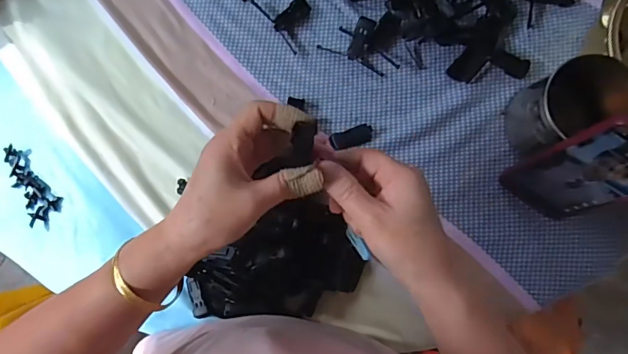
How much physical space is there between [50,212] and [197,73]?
0.795 feet

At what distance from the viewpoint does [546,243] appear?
52.7 centimetres

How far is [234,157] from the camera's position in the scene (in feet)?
0.943

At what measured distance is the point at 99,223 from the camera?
1.637 ft

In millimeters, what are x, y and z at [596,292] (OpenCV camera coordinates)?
(788, 324, 1363)

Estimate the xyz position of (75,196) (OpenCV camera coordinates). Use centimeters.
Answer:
(-28.7, 2.3, 50.3)

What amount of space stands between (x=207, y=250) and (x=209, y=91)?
0.280 m

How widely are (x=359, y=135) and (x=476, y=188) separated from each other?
0.145 metres

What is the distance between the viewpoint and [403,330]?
483 mm

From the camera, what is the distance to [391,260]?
30.2 cm

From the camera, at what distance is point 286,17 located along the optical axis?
20.58 inches

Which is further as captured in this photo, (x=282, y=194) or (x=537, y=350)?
(x=537, y=350)

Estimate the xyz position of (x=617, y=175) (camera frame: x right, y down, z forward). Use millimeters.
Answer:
(264, -2, 425)

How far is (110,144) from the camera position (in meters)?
0.506

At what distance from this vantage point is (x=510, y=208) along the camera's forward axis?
527 mm

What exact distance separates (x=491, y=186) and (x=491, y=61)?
143 millimetres

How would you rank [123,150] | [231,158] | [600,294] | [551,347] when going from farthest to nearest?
[600,294] > [551,347] > [123,150] > [231,158]

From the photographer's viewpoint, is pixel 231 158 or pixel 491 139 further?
pixel 491 139

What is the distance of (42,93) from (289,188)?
388mm

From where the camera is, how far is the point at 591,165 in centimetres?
43.3

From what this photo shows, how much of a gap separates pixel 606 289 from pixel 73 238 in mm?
1392

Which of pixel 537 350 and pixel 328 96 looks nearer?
pixel 328 96

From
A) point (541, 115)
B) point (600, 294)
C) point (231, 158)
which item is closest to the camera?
point (231, 158)
